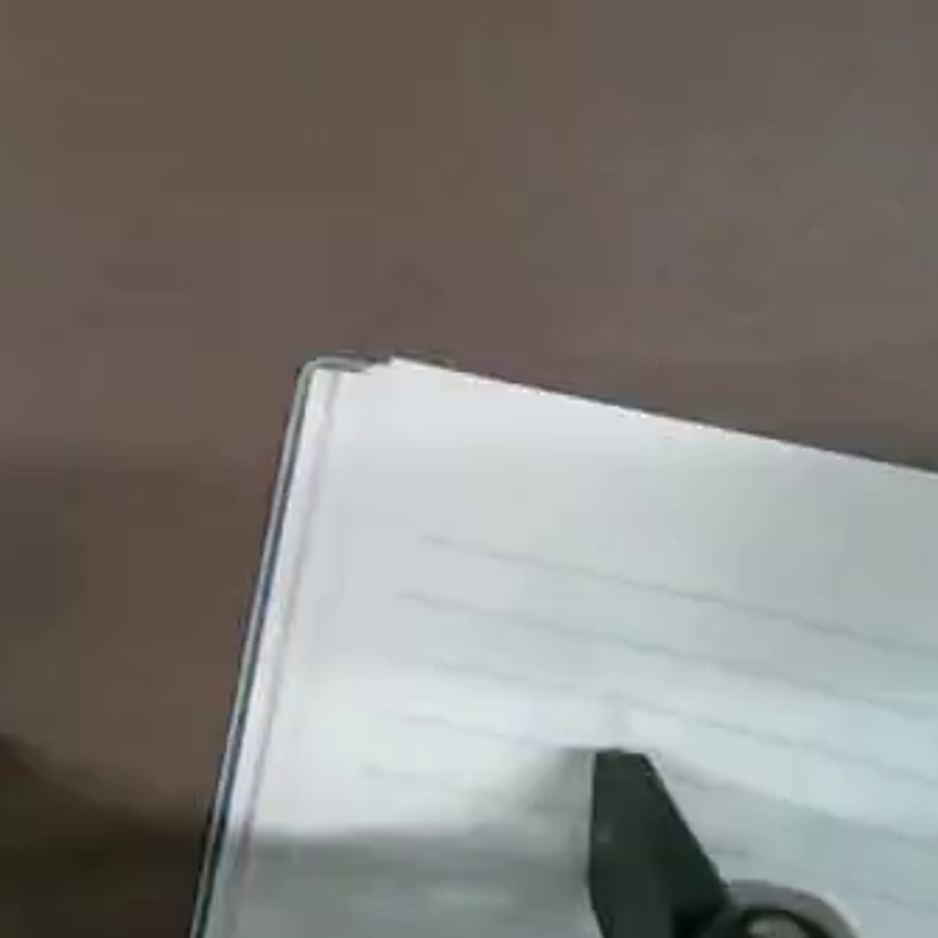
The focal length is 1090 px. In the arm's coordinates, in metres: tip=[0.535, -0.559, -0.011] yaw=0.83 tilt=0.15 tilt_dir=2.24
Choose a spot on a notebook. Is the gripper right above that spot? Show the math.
Notebook: pixel (922, 701)
Spot straight below the gripper: (275, 762)
Error right in the image: about 0.084 m
Error up in the image: about 0.012 m
Image right, in the arm's axes = (cos(yaw), sin(yaw)) = (cos(0.83), sin(0.83)) = (0.675, 0.738)
Image up, in the arm's axes = (-sin(yaw), cos(yaw)) = (-0.738, 0.675)
Move = error right * image right + error up * image up = 0.084 * (0.675, 0.738) + 0.012 * (-0.738, 0.675) = (0.048, 0.070) m
New position = tip + move = (0.535, -0.559) + (0.048, 0.070) = (0.583, -0.489) m
Length of the move = sqrt(0.048^2 + 0.070^2) = 0.085 m
Lined up (within 0.02 m)? 0.085 >= 0.02, so no
